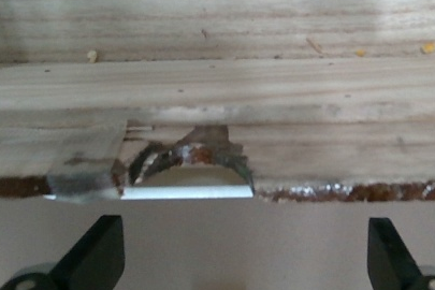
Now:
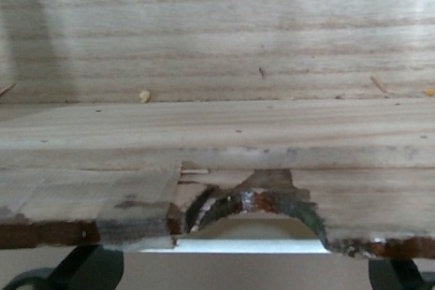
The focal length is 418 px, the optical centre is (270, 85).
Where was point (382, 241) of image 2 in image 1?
[301, 188]
